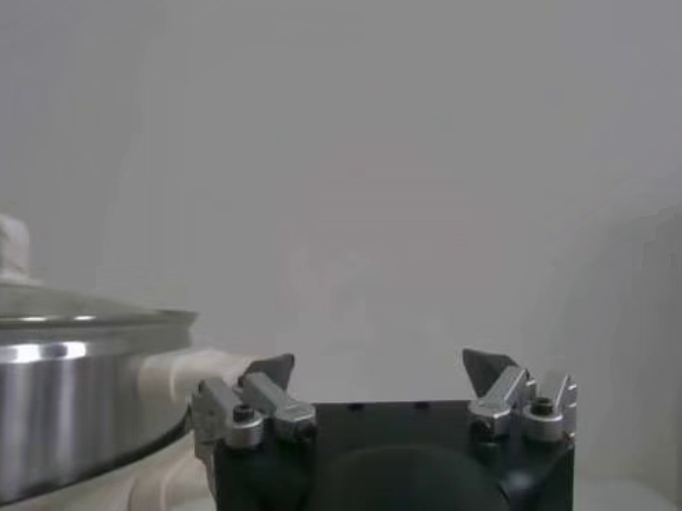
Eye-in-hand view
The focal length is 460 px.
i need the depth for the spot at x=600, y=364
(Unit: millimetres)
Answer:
600 mm
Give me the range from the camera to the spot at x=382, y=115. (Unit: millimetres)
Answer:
649 mm
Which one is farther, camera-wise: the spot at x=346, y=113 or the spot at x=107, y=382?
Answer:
the spot at x=346, y=113
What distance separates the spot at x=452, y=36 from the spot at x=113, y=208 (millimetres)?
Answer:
545 mm
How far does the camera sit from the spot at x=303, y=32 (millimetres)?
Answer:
665 mm
